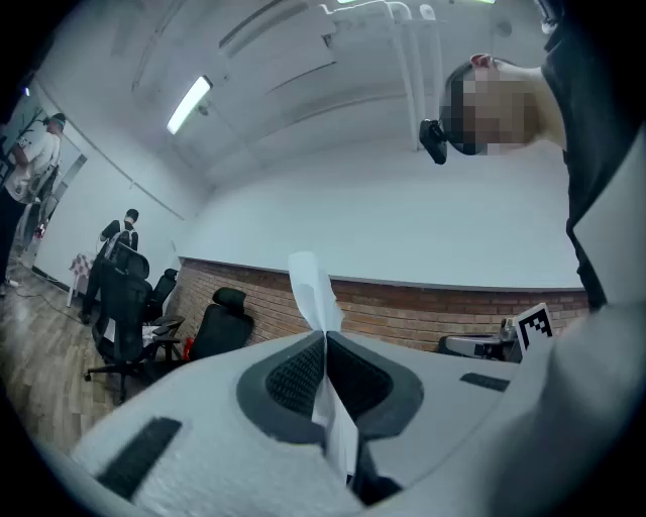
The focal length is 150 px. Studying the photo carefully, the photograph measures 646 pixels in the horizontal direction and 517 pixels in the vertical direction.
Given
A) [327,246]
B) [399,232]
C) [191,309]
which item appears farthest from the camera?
[191,309]

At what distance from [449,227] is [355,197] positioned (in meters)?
0.736

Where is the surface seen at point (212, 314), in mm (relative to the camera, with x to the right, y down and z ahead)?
(-1018, 531, 1187)

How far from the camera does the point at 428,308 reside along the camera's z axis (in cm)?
78.3

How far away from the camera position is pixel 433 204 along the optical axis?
901mm

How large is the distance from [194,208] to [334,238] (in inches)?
131.95

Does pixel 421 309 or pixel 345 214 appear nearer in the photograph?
pixel 421 309

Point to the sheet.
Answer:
(312,284)

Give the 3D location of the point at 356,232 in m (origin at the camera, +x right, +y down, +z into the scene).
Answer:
(0.243, -0.174, 1.043)

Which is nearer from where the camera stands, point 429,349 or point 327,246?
point 429,349

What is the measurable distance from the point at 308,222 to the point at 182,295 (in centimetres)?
246.9

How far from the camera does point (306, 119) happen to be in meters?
1.479

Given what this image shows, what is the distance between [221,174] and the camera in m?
2.559

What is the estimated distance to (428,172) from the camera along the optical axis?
3.374 ft

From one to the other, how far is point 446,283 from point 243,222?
199.5 cm

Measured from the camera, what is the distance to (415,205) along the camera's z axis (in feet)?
3.133

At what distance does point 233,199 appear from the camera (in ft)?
7.129

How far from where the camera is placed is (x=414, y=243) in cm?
85.1
